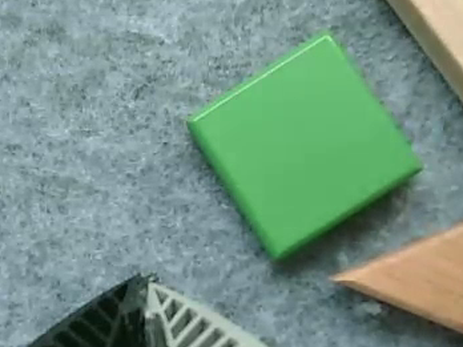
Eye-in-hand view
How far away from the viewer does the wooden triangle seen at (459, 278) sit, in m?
0.117 metres
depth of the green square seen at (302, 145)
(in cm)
12.2 centimetres
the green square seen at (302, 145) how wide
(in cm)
3.5 centimetres
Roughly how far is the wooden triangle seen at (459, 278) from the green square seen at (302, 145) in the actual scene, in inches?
1.6 inches
